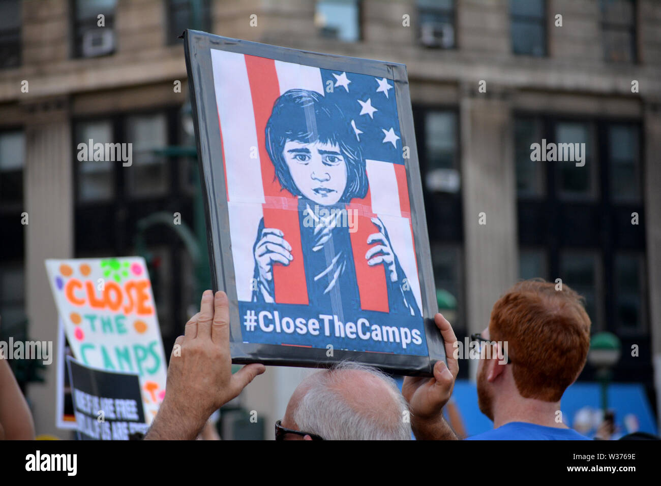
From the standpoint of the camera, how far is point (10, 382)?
2977 millimetres

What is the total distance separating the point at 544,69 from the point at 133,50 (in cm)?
1072

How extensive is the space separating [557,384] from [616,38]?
2260 cm

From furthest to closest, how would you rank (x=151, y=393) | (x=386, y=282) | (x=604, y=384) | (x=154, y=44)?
(x=154, y=44) > (x=604, y=384) > (x=151, y=393) > (x=386, y=282)

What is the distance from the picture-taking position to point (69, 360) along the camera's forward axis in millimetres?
4887

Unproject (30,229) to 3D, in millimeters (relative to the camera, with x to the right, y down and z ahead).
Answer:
(-7829, -345, 22219)

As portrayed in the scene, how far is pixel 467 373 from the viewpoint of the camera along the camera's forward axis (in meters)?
21.4

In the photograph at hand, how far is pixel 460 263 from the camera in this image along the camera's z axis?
2167cm

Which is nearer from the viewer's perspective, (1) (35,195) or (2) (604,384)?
(2) (604,384)

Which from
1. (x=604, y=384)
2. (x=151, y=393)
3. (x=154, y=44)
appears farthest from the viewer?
(x=154, y=44)

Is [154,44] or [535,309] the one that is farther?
[154,44]

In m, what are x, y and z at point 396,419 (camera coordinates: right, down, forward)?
(0.19, 0.52, 2.50)

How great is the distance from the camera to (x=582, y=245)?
75.0 ft

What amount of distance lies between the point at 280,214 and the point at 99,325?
9.15 ft

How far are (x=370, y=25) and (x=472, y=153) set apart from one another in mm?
4111

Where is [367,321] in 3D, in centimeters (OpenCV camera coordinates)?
(12, 25, 267)

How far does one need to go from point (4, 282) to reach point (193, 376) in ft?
73.2

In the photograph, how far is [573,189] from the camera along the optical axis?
22953 mm

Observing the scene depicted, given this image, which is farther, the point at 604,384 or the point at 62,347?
the point at 604,384

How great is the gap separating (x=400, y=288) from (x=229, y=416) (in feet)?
30.6

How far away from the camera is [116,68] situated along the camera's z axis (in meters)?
21.9

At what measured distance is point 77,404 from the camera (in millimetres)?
4660

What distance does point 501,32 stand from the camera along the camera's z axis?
22.3 meters
